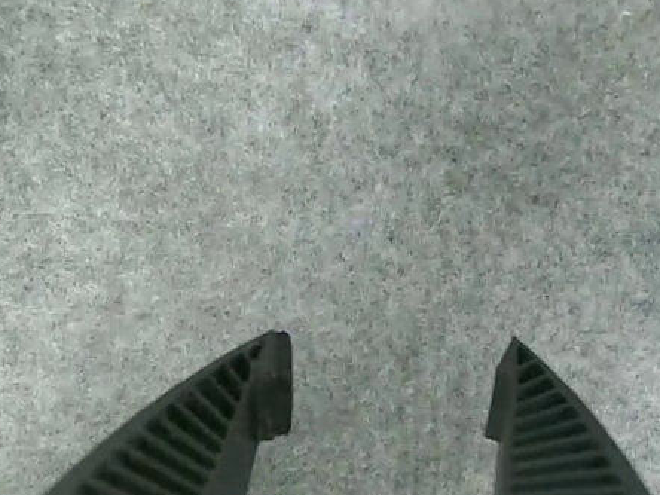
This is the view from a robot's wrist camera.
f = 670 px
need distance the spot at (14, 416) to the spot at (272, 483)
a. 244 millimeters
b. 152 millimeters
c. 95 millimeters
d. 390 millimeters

c. 95 millimeters

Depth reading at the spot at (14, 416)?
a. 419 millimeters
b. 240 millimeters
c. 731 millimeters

b. 240 millimeters

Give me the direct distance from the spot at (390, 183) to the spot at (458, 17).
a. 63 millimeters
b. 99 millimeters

a. 63 millimeters

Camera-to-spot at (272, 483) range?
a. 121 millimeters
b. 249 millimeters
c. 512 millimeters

b. 249 millimeters

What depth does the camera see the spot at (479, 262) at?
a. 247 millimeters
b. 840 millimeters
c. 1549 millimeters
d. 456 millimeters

a. 247 millimeters

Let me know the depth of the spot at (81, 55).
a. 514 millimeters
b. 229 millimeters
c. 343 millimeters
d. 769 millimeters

b. 229 millimeters

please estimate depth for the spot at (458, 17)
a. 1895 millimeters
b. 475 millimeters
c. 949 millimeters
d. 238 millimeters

d. 238 millimeters

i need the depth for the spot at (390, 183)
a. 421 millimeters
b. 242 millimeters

b. 242 millimeters

